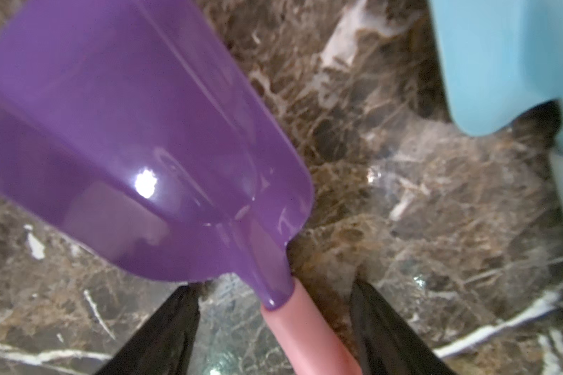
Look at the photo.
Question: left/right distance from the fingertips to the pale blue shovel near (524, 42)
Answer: Just about 2.3 in to the right.

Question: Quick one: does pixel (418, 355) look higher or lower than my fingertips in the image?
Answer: In the image, pixel (418, 355) appears lower than the fingertips.

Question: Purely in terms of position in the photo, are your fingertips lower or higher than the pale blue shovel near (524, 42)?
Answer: The fingertips are lower in the photo.

